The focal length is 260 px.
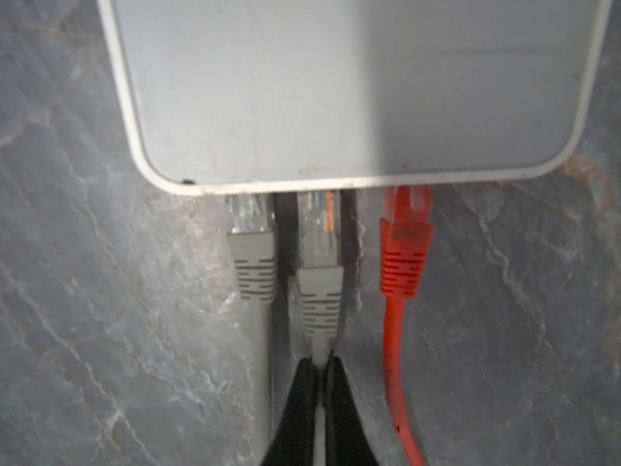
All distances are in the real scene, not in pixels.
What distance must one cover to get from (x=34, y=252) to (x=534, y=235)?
6.67 inches

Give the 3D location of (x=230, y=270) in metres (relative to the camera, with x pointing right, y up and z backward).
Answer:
(-0.027, -0.012, -0.091)

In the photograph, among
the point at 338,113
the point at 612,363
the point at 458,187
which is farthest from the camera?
the point at 612,363

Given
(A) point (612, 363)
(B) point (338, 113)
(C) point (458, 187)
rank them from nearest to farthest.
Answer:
(B) point (338, 113) < (C) point (458, 187) < (A) point (612, 363)

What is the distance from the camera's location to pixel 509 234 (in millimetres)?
90

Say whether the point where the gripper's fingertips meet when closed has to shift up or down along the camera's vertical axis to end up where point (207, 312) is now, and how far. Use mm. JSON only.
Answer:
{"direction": "up", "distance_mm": 21}

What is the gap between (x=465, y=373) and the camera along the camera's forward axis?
10.9 cm

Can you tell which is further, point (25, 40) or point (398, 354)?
point (398, 354)

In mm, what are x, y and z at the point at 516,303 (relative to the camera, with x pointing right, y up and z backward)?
(79, -25, -99)

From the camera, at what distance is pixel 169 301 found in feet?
0.310

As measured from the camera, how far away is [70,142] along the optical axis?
0.255 feet

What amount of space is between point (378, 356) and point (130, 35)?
0.388ft

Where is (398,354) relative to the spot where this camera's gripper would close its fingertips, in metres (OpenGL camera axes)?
(0.032, 0.004, -0.004)

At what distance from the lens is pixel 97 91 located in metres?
0.074

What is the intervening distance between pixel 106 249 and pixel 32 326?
4.1cm

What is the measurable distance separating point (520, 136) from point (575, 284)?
7.3cm

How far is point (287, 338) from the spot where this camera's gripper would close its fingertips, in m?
0.015

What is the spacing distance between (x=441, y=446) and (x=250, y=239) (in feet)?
0.419

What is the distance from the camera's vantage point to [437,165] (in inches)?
2.52

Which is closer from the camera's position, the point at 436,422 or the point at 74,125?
the point at 74,125

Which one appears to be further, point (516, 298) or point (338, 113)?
point (516, 298)

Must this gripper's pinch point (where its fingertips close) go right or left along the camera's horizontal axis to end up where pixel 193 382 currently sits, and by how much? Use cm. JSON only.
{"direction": "left", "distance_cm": 4.7}

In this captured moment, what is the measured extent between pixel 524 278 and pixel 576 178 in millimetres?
36

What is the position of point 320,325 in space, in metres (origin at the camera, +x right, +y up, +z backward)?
(0.003, -0.027, -0.083)

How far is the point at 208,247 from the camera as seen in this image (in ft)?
0.291

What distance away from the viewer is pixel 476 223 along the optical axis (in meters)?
0.089

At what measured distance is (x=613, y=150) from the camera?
0.082m
